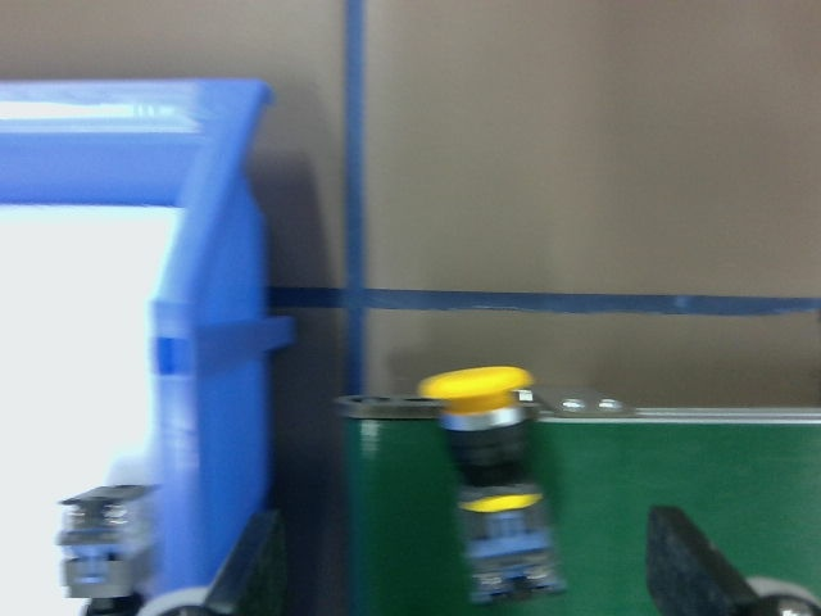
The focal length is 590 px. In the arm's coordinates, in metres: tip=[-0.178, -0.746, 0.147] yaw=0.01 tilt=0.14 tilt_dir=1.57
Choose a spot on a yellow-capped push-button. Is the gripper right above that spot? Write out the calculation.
Yellow-capped push-button: pixel (475, 390)
Where the gripper would land: (447, 459)
Offset right in the image: about 0.011 m
Offset up in the image: about 0.028 m
Image right, in the arm's axes = (cos(yaw), sin(yaw)) = (cos(0.01), sin(0.01)) = (1.000, 0.010)
Image up, in the arm's axes = (-sin(yaw), cos(yaw)) = (-0.010, 1.000)
Move = offset right * image right + offset up * image up = 0.011 * (1.000, 0.010) + 0.028 * (-0.010, 1.000) = (0.011, 0.028) m
Target = tip + move = (-0.178, -0.746) + (0.011, 0.028) = (-0.167, -0.718) m
Distance to move = sqrt(0.011^2 + 0.028^2) = 0.030 m
Lined up (within 0.02 m)? 0.030 >= 0.02, so no
